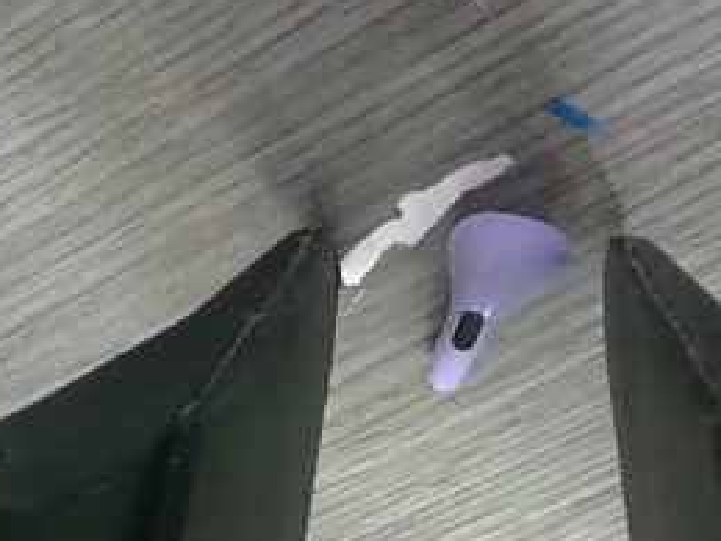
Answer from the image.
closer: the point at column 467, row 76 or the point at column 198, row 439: point at column 198, row 439
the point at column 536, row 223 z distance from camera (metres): 0.149
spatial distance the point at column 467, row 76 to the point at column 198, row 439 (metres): 0.069
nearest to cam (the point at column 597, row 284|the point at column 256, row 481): point at column 256, row 481
